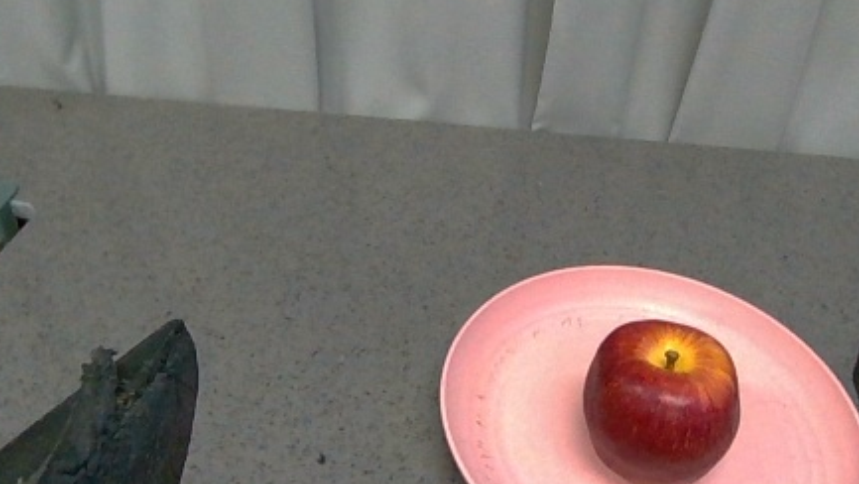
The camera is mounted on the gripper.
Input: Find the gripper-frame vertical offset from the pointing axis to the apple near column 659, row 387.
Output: Move the gripper 19.7 centimetres down.
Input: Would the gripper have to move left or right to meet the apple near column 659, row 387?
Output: Right, as far as I can tell.
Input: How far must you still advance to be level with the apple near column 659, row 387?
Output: The apple near column 659, row 387: 20.2 centimetres.
